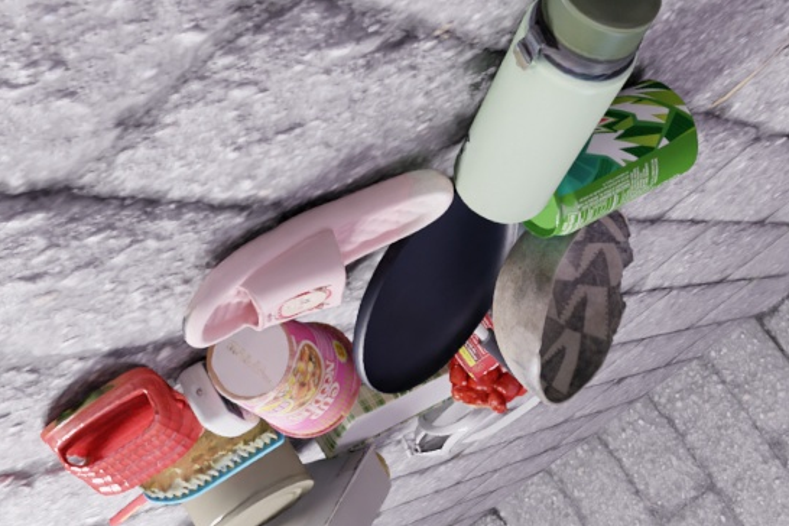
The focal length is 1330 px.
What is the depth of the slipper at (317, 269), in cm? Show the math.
Edge pixels: (183, 327), (453, 192)
True size parallel to the image plane ≈ 21.3 cm
Apparent size = √((453 − 183)² + (327 − 192)²) = 302 px
Distance from the camera = focal length × true size ÷ apparent size = 1330 × 21.3 ÷ 302 = 93.8 cm
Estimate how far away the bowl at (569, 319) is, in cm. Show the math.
Edge pixels: (594, 221), (562, 403)
True size parallel to the image plane ≈ 15.8 cm
Apparent size = √((594 − 562)² + (403 − 221)²) = 185 px
Distance from the camera = focal length × true size ÷ apparent size = 1330 × 15.8 ÷ 185 = 113.6 cm
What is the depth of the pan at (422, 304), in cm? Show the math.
Edge pixels: (485, 218), (364, 382)
True size parallel to the image plane ≈ 17.7 cm
Apparent size = √((485 − 364)² + (382 − 218)²) = 204 px
Distance from the camera = focal length × true size ÷ apparent size = 1330 × 17.7 ÷ 204 = 115.4 cm
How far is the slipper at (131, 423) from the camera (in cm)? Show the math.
Edge pixels: (71, 473), (182, 395)
True size parallel to the image plane ≈ 10.8 cm
Apparent size = √((182 − 71)² + (473 − 395)²) = 136 px
Distance from the camera = focal length × true size ÷ apparent size = 1330 × 10.8 ÷ 136 = 105.6 cm
